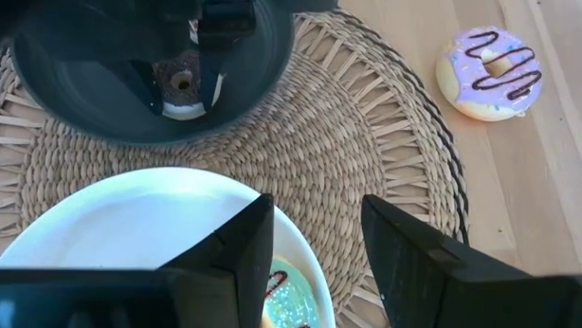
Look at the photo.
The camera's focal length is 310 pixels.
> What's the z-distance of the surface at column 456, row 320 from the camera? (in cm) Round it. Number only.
6
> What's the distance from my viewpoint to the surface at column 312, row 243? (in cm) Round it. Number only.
21
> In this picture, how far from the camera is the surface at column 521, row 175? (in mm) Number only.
254
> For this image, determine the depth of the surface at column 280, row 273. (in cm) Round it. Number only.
17
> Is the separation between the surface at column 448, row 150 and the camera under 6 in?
no
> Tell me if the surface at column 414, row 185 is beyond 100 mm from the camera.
yes
